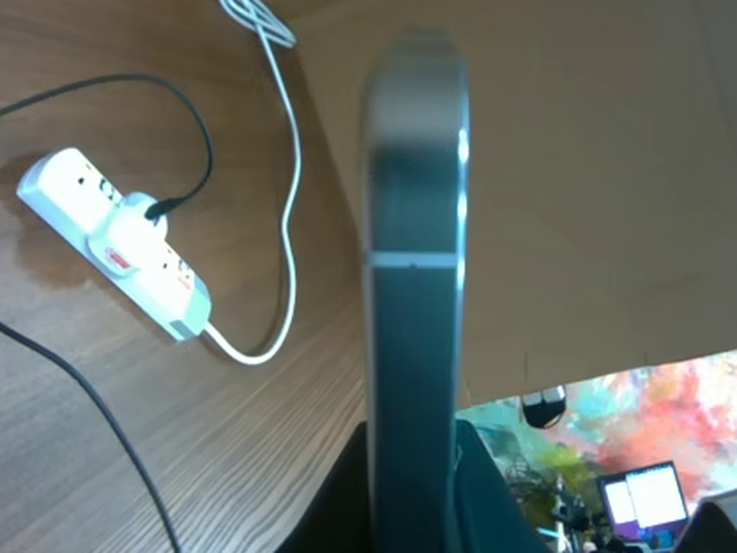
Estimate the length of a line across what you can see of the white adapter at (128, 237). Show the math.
Real span ≈ 20.4 cm
Edge pixels: (43, 159), (209, 310)
Apparent span = √((209 - 43)² + (310 - 159)²) = 224 px
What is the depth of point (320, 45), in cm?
100.2
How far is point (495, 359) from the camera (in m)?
1.054
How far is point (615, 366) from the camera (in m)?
1.013
